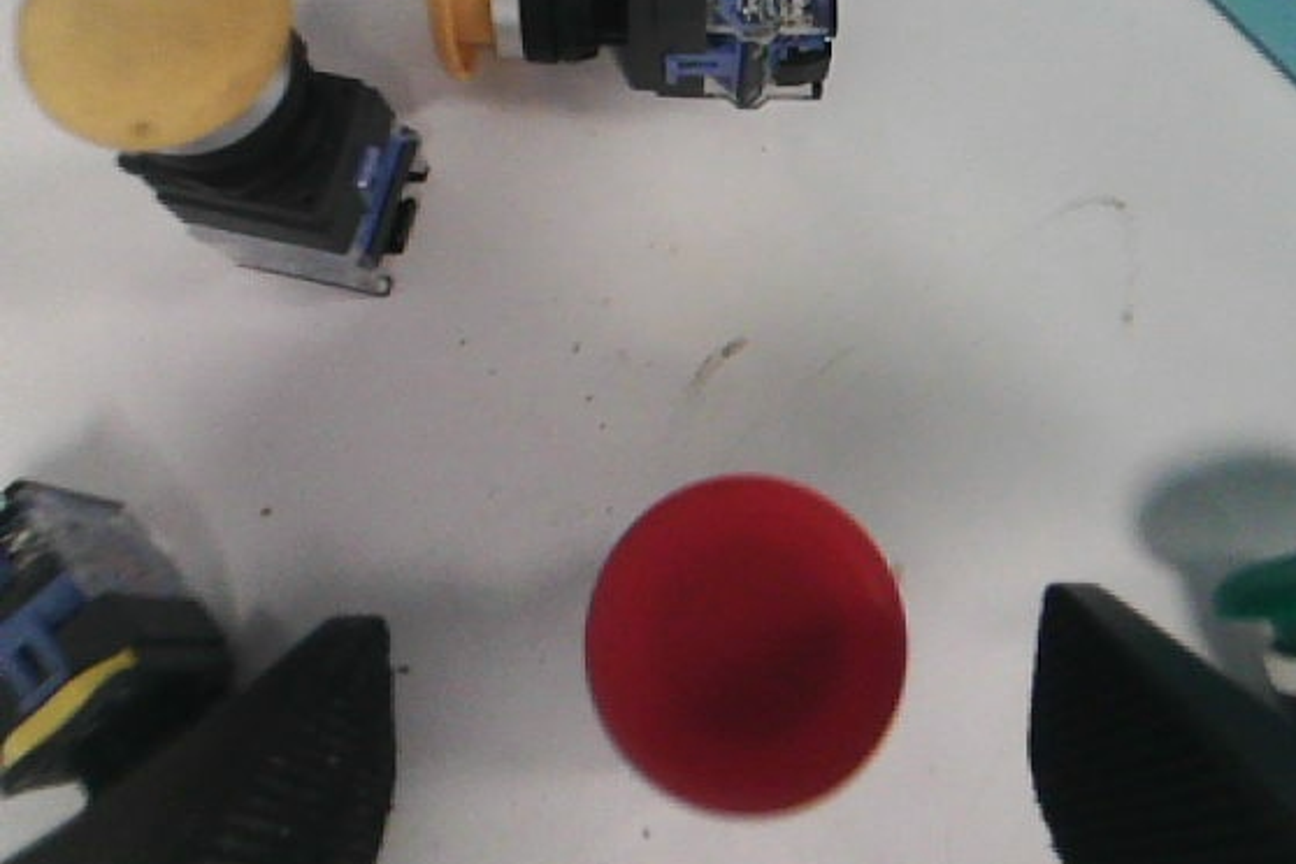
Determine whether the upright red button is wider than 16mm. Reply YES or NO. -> YES.
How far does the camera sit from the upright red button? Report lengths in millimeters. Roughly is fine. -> About 134mm.
